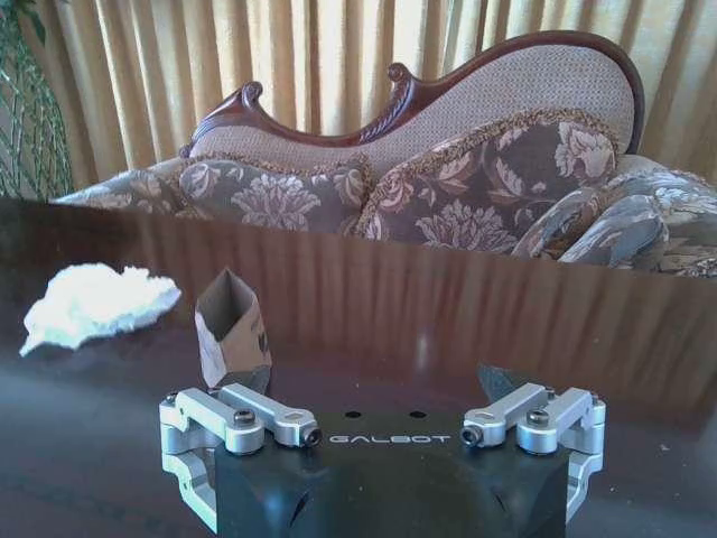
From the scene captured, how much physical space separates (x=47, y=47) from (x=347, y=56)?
162.3 centimetres

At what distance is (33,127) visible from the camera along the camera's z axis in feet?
6.015

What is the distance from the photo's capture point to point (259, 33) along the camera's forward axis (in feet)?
6.824

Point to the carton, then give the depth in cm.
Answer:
(233,340), 28.4 cm

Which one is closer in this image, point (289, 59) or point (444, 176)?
point (444, 176)

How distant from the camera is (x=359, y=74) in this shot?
6.736ft

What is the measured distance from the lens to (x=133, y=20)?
217.4 centimetres

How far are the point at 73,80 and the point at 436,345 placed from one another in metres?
2.836

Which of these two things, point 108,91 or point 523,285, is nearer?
point 523,285

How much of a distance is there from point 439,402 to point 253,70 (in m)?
2.262

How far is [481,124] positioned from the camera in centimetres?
136.7

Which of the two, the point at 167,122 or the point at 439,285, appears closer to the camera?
the point at 439,285

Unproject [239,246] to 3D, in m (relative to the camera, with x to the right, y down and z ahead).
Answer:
(-0.130, -0.029, 0.498)

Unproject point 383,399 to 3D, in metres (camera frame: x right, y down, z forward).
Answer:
(0.020, 0.084, 0.290)

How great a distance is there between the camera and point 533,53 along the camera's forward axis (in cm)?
138.8

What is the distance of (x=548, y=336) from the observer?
0.355m

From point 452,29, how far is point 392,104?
592mm

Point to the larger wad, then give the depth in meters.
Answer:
[95, 305], 0.340 meters

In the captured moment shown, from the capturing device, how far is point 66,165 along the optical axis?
6.456ft
